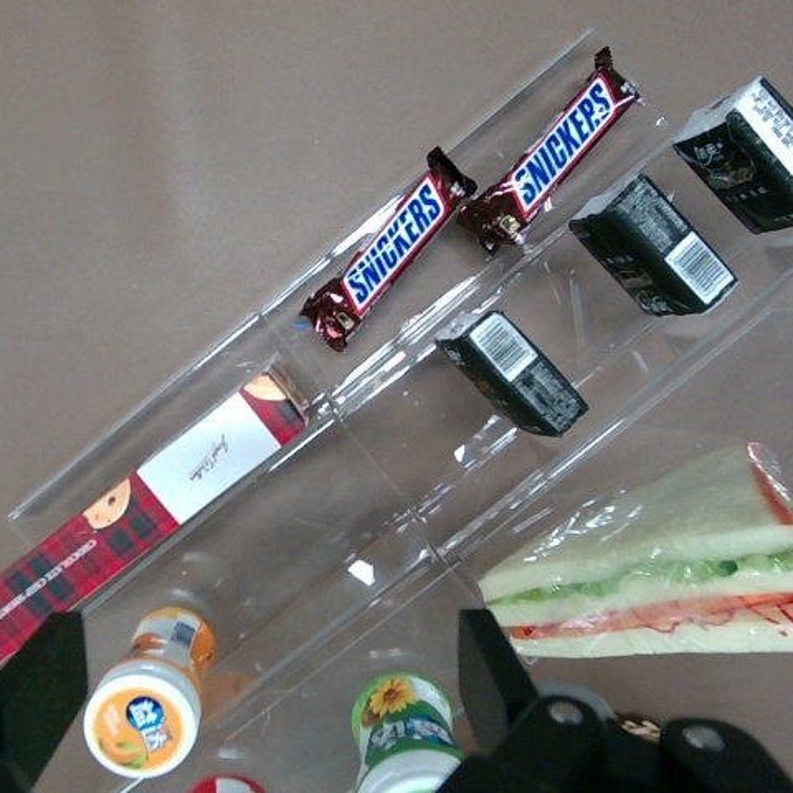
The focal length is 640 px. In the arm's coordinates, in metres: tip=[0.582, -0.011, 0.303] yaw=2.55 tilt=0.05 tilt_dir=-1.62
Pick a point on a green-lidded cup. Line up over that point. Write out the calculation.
Green-lidded cup: pixel (407, 722)
Where the gripper would land: (317, 434)
Offset right in the image: about 0.044 m
Offset up in the image: about -0.105 m
Image right, in the arm's axes = (cos(yaw), sin(yaw)) = (cos(2.55), sin(2.55)) = (-0.830, 0.558)
Image up, in the arm's axes = (-sin(yaw), cos(yaw)) = (-0.558, -0.830)
Move = offset right * image right + offset up * image up = 0.044 * (-0.830, 0.558) + (-0.105) * (-0.558, -0.830) = (0.022, 0.112) m
New position = tip + move = (0.582, -0.011) + (0.022, 0.112) = (0.604, 0.101) m
Distance to move = sqrt(0.022^2 + 0.112^2) = 0.114 m
Lined up before moving (within 0.02 m)? 0.114 >= 0.02, so no
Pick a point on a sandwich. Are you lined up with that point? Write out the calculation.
Sandwich: pixel (668, 562)
Where the gripper would land: (317, 434)
Offset right in the image: about 0.143 m
Offset up in the image: about -0.022 m
Image right, in the arm's axes = (cos(yaw), sin(yaw)) = (cos(2.55), sin(2.55)) = (-0.830, 0.558)
Image up, in the arm's axes = (-sin(yaw), cos(yaw)) = (-0.558, -0.830)
Move = offset right * image right + offset up * image up = 0.143 * (-0.830, 0.558) + (-0.022) * (-0.558, -0.830) = (-0.106, 0.098) m
New position = tip + move = (0.582, -0.011) + (-0.106, 0.098) = (0.476, 0.087) m
Distance to move = sqrt((-0.106)^2 + 0.098^2) = 0.144 m
Lined up (within 0.02 m)? 0.144 >= 0.02, so no
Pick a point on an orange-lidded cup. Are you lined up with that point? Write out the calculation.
Orange-lidded cup: pixel (144, 714)
Where the gripper would land: (317, 434)
Offset right in the image: about -0.080 m
Offset up in the image: about -0.112 m
Image right, in the arm's axes = (cos(yaw), sin(yaw)) = (cos(2.55), sin(2.55)) = (-0.830, 0.558)
Image up, in the arm's axes = (-sin(yaw), cos(yaw)) = (-0.558, -0.830)
Move = offset right * image right + offset up * image up = -0.080 * (-0.830, 0.558) + (-0.112) * (-0.558, -0.830) = (0.129, 0.048) m
New position = tip + move = (0.582, -0.011) + (0.129, 0.048) = (0.711, 0.037) m
Distance to move = sqrt(0.129^2 + 0.048^2) = 0.138 m
Lined up (within 0.02 m)? 0.138 >= 0.02, so no
